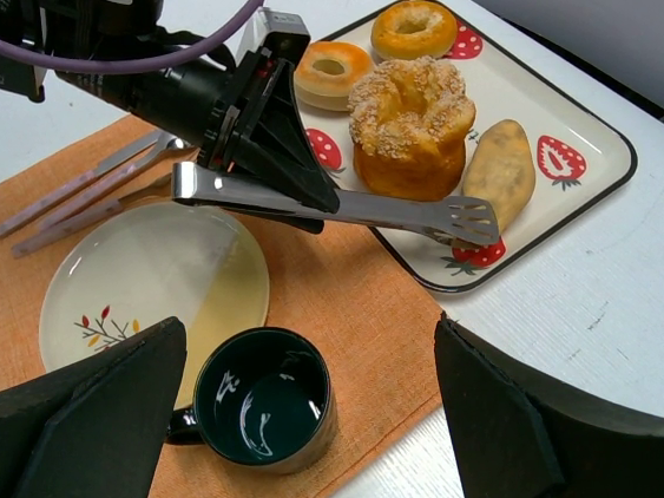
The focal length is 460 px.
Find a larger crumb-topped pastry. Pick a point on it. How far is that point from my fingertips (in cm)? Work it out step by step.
Where the fingertips would meet: pixel (309, 330), depth ~ 14.9 cm
Larger crumb-topped pastry: pixel (412, 109), depth ~ 43.4 cm
Forward = object depth - fingertip depth = 43.4 - 14.9 = 28.5 cm
Right of the fingertips ~ 8.4 cm
Down from the fingertips ~ -17.6 cm
Straight-line distance = sqrt(forward**2 + right**2 + down**2) = sqrt(28.5**2 + 8.4**2 + (-17.6)**2) = 34.5 cm
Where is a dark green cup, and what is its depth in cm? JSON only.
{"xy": [262, 410], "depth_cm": 35.7}
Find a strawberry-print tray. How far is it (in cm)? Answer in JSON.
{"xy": [584, 158], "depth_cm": 45.5}
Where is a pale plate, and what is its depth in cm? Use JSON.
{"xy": [162, 260], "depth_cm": 43.1}
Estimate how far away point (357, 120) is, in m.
0.40
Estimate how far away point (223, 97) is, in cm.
28.7
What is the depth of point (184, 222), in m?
0.45
